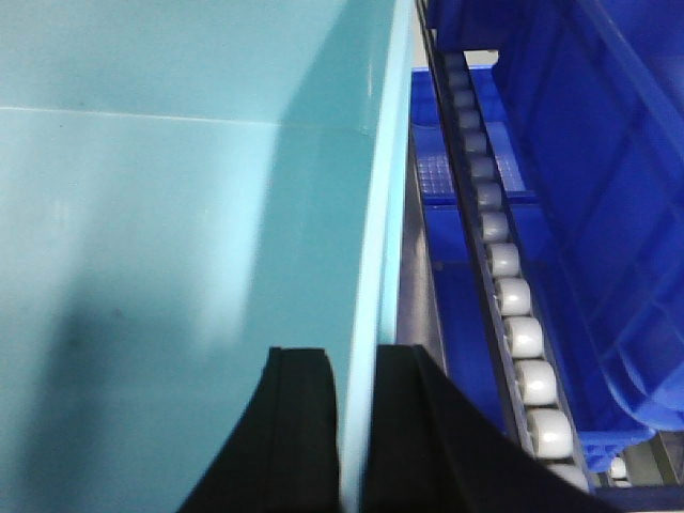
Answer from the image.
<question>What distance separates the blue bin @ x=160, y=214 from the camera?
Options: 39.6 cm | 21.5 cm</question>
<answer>21.5 cm</answer>
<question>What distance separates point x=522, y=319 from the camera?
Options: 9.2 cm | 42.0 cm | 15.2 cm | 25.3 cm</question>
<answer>42.0 cm</answer>
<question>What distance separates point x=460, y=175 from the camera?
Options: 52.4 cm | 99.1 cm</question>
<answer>52.4 cm</answer>
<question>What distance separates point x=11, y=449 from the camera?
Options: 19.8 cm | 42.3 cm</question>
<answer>19.8 cm</answer>
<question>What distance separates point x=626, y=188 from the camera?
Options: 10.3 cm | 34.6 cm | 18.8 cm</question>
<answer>34.6 cm</answer>
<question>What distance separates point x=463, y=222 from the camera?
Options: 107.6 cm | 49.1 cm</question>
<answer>49.1 cm</answer>
